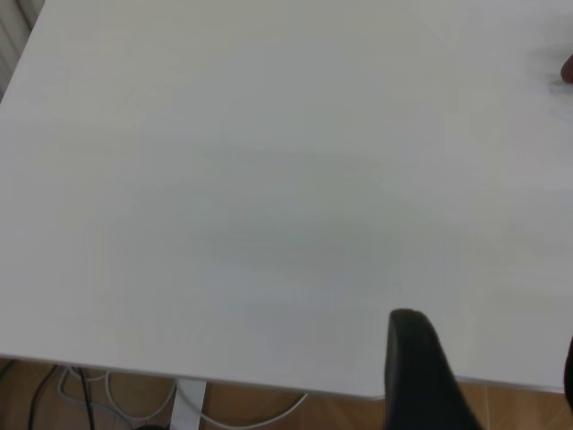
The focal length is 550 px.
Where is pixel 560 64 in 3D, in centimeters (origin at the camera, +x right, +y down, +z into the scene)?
(29.5, -17.3, 61.2)

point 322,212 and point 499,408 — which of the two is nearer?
point 322,212

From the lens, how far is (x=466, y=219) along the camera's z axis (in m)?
0.526

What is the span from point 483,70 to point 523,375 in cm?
32.8

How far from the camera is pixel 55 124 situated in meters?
0.559

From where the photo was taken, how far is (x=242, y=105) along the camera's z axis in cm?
57.6

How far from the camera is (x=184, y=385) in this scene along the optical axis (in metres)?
1.200

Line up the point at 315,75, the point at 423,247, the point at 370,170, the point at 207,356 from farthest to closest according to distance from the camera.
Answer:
the point at 315,75
the point at 370,170
the point at 423,247
the point at 207,356

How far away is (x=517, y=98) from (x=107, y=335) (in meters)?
0.474

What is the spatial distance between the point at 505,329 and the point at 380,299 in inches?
4.33

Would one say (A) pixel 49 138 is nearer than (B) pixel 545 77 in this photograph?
Yes

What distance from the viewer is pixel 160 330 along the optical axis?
1.548ft

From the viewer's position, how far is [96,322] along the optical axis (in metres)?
0.473

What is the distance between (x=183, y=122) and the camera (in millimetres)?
565

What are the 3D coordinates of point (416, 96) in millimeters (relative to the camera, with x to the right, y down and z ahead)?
(133, -134, 588)

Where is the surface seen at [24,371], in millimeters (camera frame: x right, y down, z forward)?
(-591, 331, 1222)

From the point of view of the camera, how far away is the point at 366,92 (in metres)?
0.588

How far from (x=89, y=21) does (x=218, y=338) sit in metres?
0.392

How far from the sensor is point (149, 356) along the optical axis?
46.2cm

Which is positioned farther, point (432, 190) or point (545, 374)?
point (432, 190)

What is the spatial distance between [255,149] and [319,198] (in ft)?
0.276

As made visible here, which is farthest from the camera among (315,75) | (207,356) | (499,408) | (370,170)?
(499,408)

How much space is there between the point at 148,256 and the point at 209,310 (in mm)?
78
